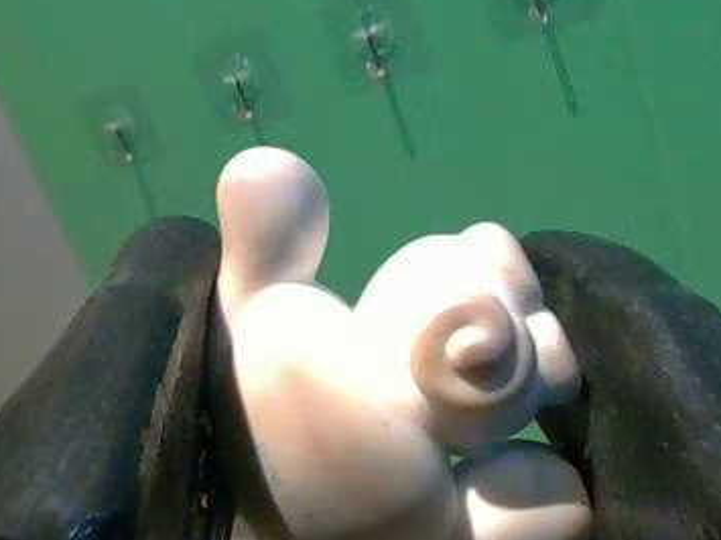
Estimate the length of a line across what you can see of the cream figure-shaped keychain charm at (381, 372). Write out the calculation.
True size ≈ 3.2 cm
Edges: (224, 378), (577, 365)
Size in pixels = sqrt((577 - 224)^2 + (378 - 365)^2) = 353 px
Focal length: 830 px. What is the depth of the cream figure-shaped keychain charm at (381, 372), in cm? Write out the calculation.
Distance = focal length * true size / size in pixels = 830 * 3.2 / 353 = 7.5 cm
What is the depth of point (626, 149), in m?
0.398
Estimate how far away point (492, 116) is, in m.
0.418
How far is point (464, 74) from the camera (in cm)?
41.5
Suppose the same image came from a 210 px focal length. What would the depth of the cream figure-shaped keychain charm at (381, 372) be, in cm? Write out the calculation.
Distance = focal length * true size / size in pixels = 210 * 3.2 / 353 = 1.9 cm
